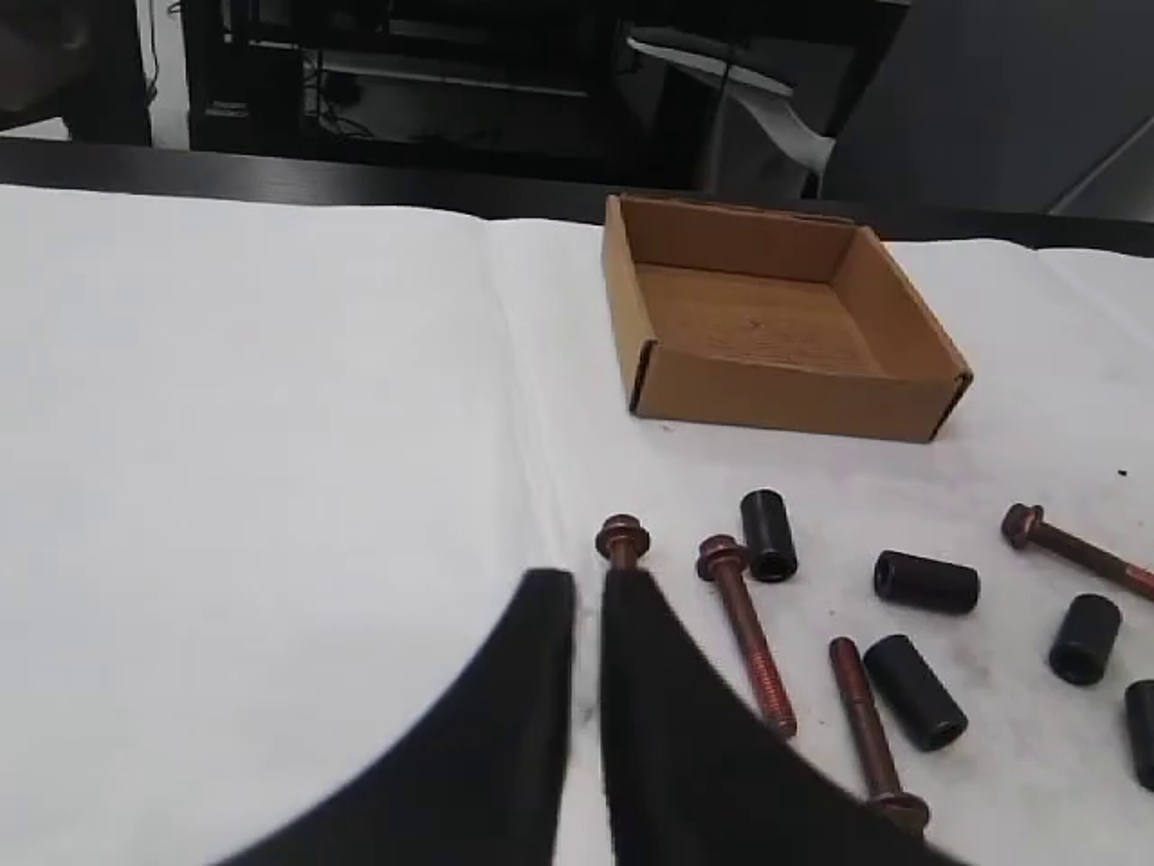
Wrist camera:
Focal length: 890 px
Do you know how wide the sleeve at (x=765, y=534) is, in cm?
roughly 1.7cm
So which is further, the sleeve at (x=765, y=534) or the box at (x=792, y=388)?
The farther one is the box.
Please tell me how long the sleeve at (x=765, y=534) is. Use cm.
Around 3.6cm, longest side.
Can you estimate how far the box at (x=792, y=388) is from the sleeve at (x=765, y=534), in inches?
Somewhere around 3.4in.
